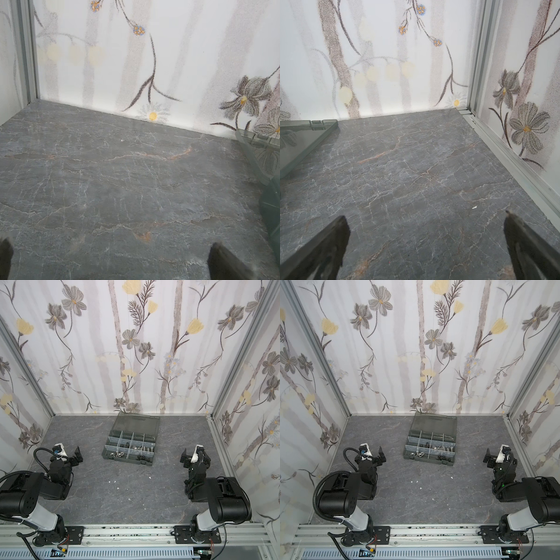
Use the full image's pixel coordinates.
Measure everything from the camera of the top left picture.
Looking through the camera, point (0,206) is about 8.5 inches away.
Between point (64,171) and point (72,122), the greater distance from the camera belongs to point (72,122).
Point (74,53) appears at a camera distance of 17.2 inches.
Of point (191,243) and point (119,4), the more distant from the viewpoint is point (119,4).
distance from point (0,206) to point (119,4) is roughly 15.6 inches
